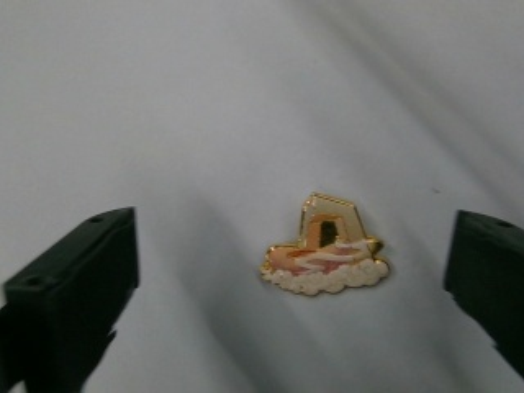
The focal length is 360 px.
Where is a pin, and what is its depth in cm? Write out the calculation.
Position in the image: (331, 261)
Endpoints: (303, 294), (359, 220)
Size in pixels = √((359 - 303)² + (294 - 220)²) = 93 px
Physical size ≈ 3.0 cm
Depth = focal length × physical size / size in pixels = 360 × 3.0 / 93 = 11.6 cm
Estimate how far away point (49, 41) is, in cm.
15.1
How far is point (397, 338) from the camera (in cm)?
10.9
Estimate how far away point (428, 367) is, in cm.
10.6
